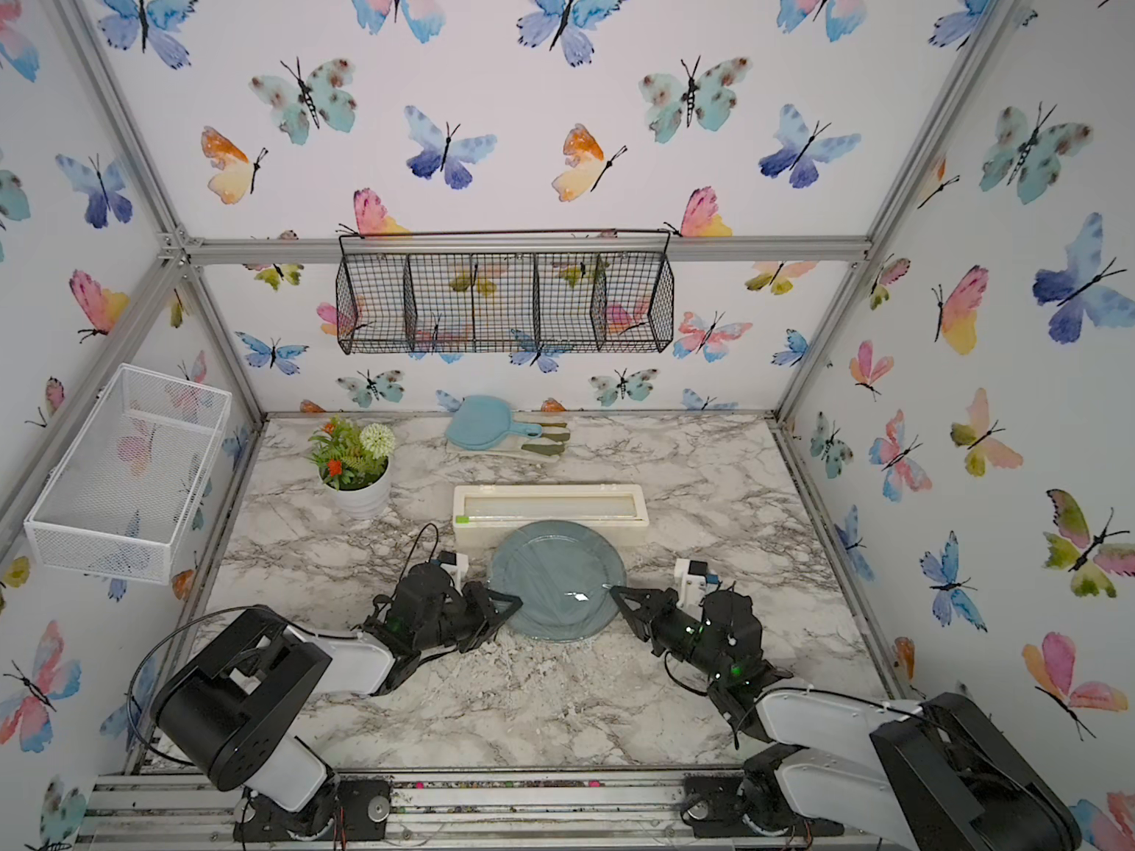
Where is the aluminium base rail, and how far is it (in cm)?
(482, 807), 76.7 cm
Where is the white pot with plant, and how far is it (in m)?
(353, 465), 0.949 m
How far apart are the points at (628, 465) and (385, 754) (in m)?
0.694
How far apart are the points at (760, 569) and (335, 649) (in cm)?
77.4
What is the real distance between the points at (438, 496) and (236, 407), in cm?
49.7
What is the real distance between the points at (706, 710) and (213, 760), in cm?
69.8
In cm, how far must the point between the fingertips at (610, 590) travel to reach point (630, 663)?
13.1
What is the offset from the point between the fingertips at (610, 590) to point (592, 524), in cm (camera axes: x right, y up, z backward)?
-1.1, 9.2, -10.0
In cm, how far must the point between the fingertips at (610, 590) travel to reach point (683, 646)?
14.4
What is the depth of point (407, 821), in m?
0.750
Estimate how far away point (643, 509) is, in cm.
98.2
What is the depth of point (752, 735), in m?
0.659
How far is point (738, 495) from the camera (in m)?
1.099
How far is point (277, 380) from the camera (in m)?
1.190
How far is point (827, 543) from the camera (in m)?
1.056
